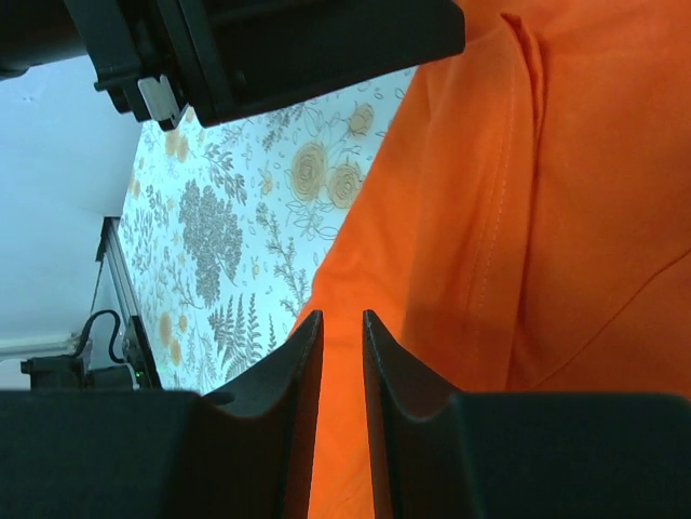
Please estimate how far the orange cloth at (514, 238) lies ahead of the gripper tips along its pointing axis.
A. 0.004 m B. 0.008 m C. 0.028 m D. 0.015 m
C

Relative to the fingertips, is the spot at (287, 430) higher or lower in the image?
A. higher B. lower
B

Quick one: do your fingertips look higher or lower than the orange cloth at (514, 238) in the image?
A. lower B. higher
A

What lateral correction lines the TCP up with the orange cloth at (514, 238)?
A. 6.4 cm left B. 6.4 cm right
B

